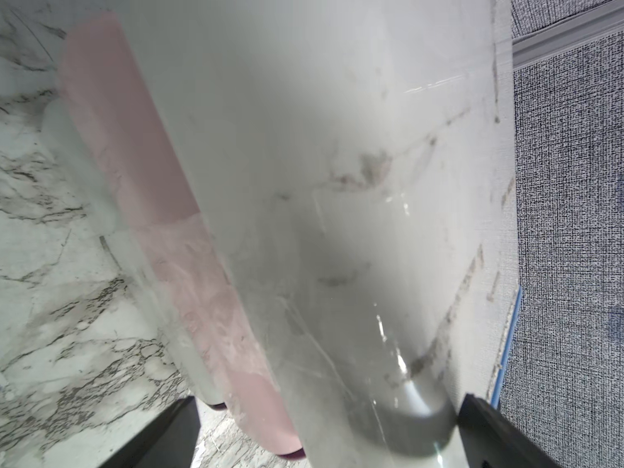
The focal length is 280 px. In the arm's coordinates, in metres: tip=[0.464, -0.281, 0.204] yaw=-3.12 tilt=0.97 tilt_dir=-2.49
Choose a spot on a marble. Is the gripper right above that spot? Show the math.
Marble: at (48, 374)
Going straight down, the gripper lands at: (141, 330)
Offset right in the image ≈ -0.052 m
Offset up in the image ≈ -0.018 m
Image right, in the arm's axes = (cos(yaw), sin(yaw)) = (cos(-3.12), sin(-3.12)) = (-1.000, -0.022)
Image up, in the arm's axes = (-sin(yaw), cos(yaw)) = (0.022, -1.000)
Move = offset right × image right + offset up × image up = -0.052 × (-1.000, -0.022) + (-0.018) × (0.022, -1.000) = (0.052, 0.019) m
Goal = tip + move = (0.464, -0.281) + (0.052, 0.019) = (0.516, -0.262) m
Distance to move = √(0.052² + 0.019²) = 0.055 m
Lined up (within 0.02 m)? 0.055 ≥ 0.02, so no
